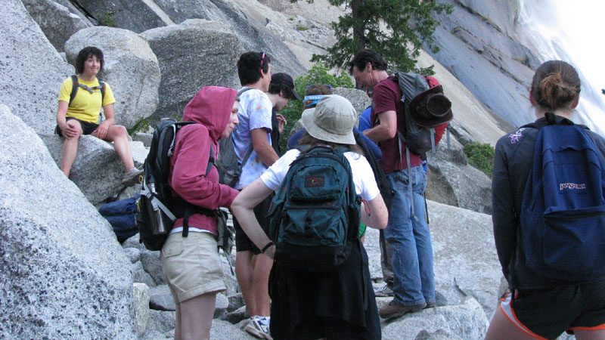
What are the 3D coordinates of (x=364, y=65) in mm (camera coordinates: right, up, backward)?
(495, 841, -4371)

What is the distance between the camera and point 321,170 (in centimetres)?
243

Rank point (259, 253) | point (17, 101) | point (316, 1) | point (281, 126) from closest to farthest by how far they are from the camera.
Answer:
point (259, 253) → point (281, 126) → point (17, 101) → point (316, 1)

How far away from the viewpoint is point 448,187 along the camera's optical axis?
38.9 feet

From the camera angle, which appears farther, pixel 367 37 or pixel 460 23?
pixel 460 23

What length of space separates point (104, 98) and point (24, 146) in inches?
122

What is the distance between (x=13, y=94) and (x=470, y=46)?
33.8 m

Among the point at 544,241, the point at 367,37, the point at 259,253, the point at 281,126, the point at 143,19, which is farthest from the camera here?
the point at 367,37

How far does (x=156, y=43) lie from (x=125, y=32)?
56.8 inches

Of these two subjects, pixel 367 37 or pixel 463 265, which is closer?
pixel 463 265

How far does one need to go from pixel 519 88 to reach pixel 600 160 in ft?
115

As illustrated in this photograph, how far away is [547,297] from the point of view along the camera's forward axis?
7.94 feet

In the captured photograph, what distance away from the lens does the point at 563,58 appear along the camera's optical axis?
42500 mm

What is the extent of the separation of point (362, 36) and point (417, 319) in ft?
45.5

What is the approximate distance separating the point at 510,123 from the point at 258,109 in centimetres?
2953

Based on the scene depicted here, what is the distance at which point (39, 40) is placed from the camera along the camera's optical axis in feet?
22.1

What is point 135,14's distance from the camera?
14.0 m

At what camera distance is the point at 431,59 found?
3153 centimetres

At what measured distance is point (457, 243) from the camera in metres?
7.06

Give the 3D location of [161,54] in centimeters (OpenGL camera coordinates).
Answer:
(-276, 227, -1066)

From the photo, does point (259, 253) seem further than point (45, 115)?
No

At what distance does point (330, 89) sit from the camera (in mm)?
4332

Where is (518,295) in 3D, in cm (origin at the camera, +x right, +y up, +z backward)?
(100, -59, -253)
